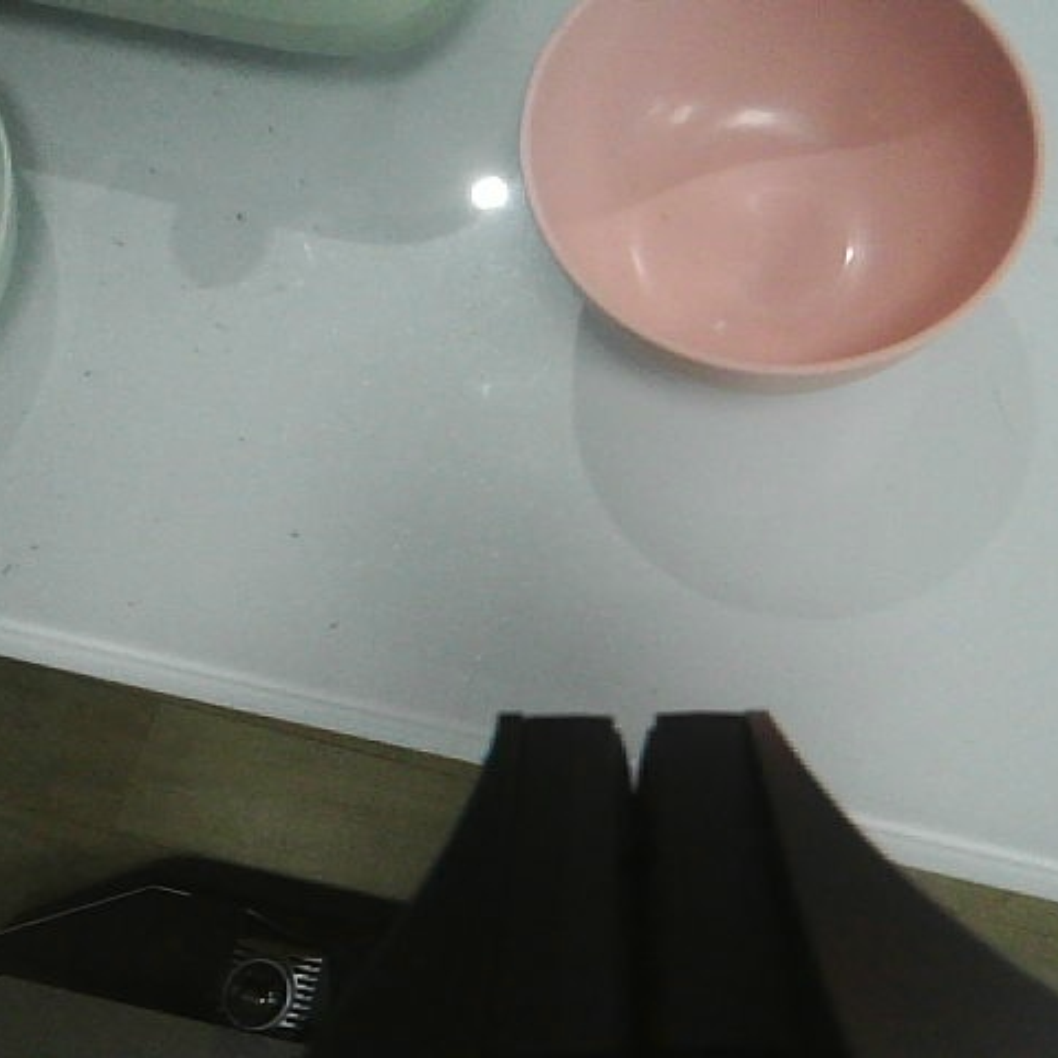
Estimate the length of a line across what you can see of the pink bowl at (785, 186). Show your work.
Physical size ~ 13.2 cm
Opposite edges: (527, 187), (1039, 187)
Size in pixels = 1039 - 527 = 512 px
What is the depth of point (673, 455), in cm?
31.9
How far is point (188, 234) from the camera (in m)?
0.340
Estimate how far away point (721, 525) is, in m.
0.313
